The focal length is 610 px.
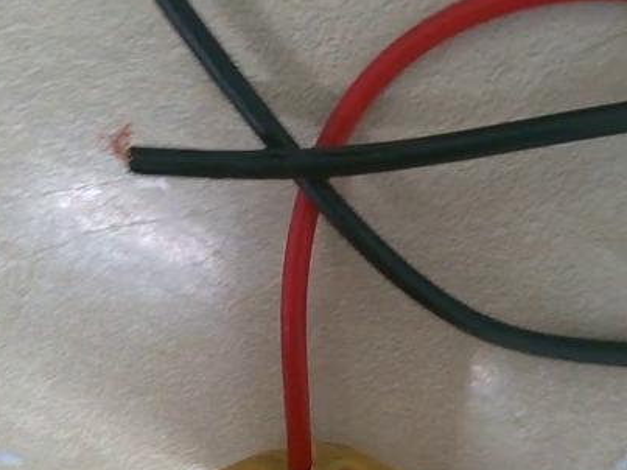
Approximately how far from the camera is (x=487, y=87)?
7.2 cm

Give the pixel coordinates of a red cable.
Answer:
(299, 293)

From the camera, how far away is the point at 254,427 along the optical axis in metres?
0.09

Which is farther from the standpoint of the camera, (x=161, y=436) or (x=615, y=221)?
(x=161, y=436)

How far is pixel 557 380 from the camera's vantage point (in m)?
0.09

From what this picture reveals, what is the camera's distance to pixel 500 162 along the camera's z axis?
7.5cm

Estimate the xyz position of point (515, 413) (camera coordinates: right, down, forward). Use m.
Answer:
(0.029, 0.026, 0.087)

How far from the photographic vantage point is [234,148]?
0.08 meters

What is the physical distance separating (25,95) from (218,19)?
2.8cm

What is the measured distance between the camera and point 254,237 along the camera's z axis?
82 millimetres

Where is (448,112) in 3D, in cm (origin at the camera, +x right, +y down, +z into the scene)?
(1.6, -1.4, 7.3)

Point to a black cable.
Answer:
[430, 145]

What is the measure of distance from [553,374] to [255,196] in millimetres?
47

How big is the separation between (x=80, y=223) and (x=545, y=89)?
6.2 cm

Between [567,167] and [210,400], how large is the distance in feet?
0.20

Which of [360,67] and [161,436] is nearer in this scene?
[360,67]

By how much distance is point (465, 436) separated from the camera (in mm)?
90

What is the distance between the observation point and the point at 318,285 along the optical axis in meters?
0.08
